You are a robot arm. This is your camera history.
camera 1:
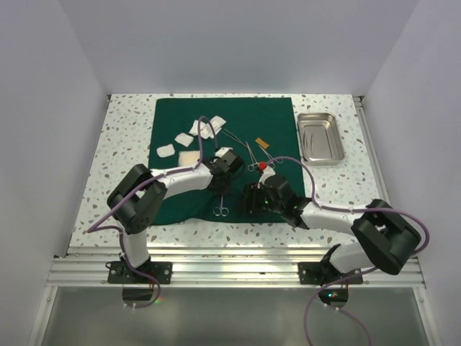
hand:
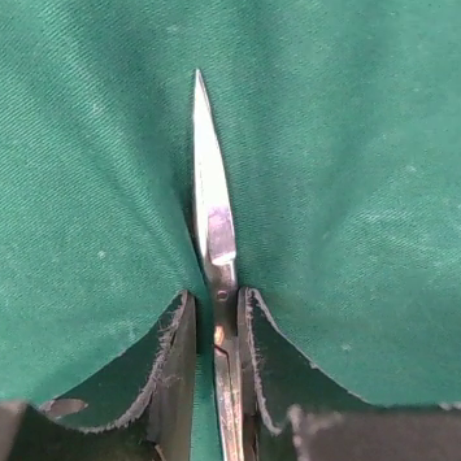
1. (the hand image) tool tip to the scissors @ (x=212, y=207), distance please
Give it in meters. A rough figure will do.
About 0.03 meters
